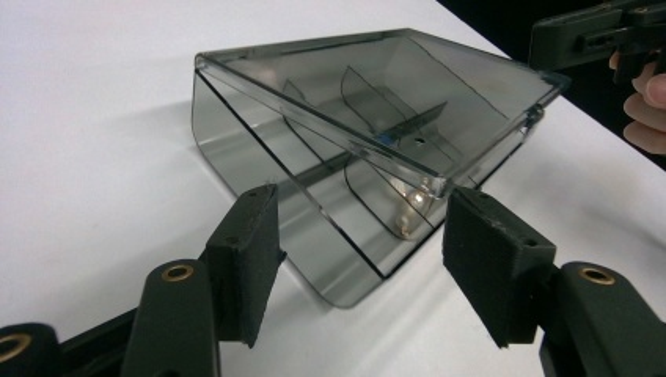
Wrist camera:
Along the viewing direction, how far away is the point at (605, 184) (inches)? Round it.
13 in.
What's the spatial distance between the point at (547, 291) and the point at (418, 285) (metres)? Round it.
0.12 m.
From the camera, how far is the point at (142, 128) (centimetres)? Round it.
18 cm.
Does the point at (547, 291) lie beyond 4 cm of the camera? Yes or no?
Yes.
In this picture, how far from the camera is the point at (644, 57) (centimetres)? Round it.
21 cm.
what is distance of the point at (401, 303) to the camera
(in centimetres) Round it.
17 cm.
